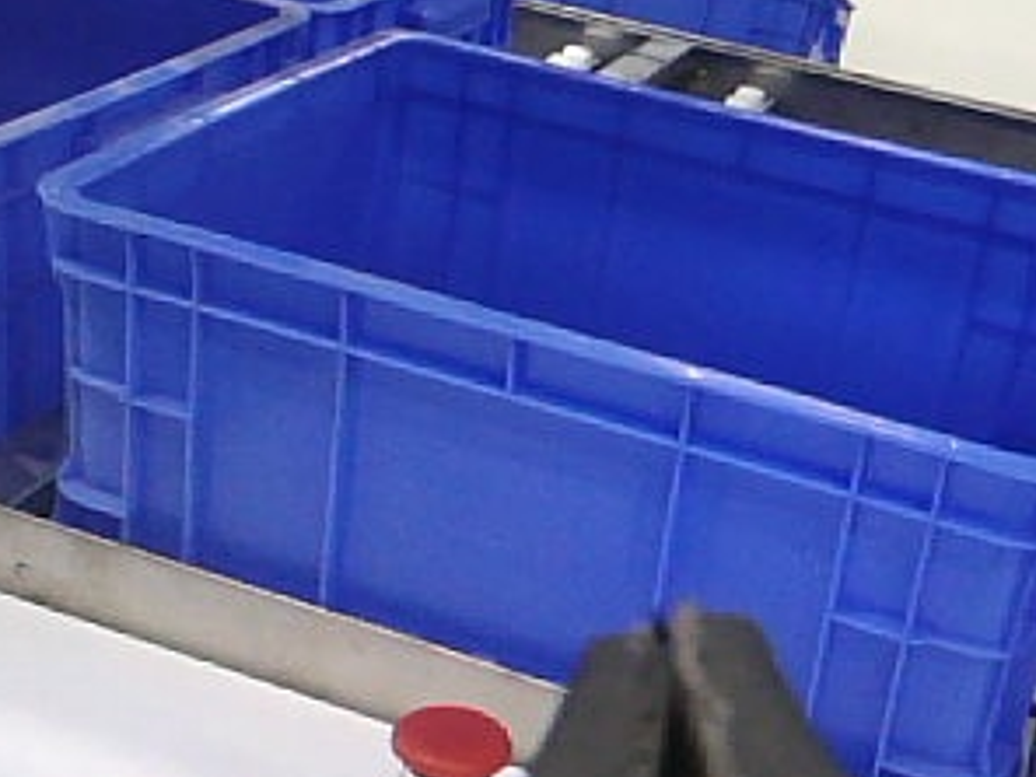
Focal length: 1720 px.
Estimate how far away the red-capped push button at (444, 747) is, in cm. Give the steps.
Physical size ~ 3.7 cm
Edge pixels: (393, 747), (512, 747)
Size in pixels = 512 - 393 = 119 px
Depth = focal length * physical size / size in pixels = 1720 * 3.7 / 119 = 53.5 cm
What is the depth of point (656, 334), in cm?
95.4
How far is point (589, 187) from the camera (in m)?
0.943
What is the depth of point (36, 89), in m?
1.022
